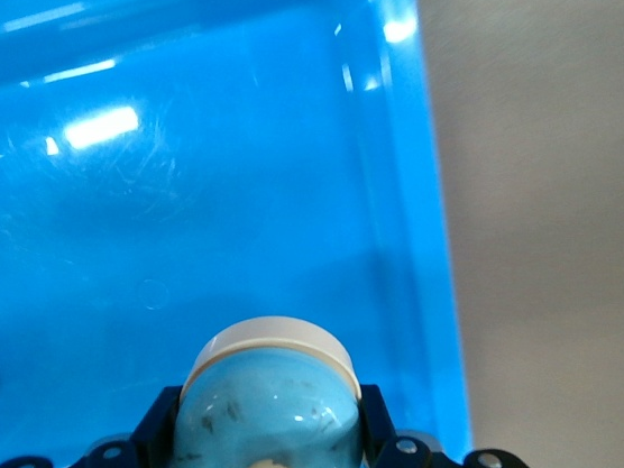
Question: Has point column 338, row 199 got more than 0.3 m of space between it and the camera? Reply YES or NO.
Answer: NO

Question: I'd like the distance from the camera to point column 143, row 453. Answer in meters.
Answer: 0.114 m

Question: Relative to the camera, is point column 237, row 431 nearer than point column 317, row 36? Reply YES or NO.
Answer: YES

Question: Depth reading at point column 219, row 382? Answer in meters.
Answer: 0.122 m

